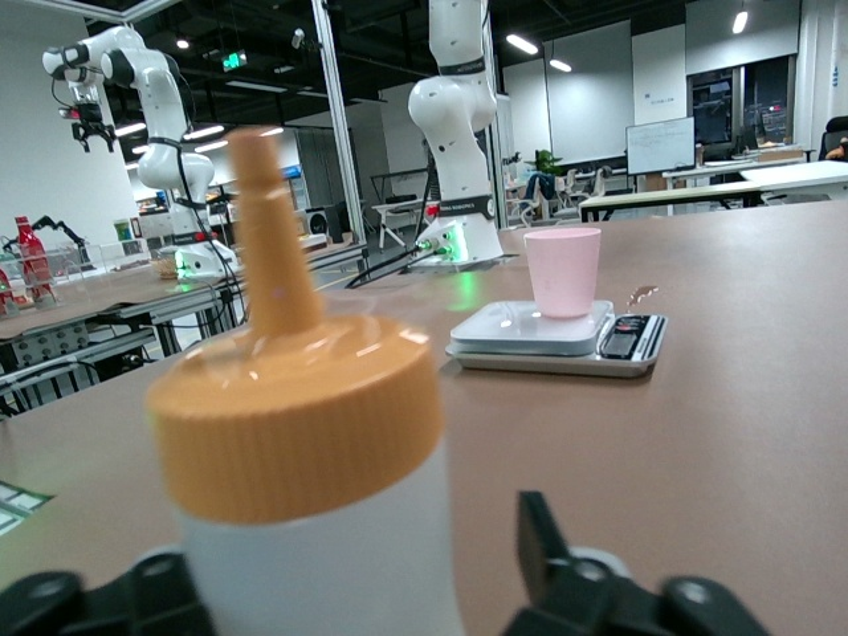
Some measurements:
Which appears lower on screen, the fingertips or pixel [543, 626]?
Pixel [543, 626].

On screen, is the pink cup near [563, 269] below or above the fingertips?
Above.

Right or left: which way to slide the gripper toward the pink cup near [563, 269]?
Right.

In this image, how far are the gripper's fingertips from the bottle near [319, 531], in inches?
3.4 inches.

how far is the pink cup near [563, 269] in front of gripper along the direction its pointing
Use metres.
0.344 metres.

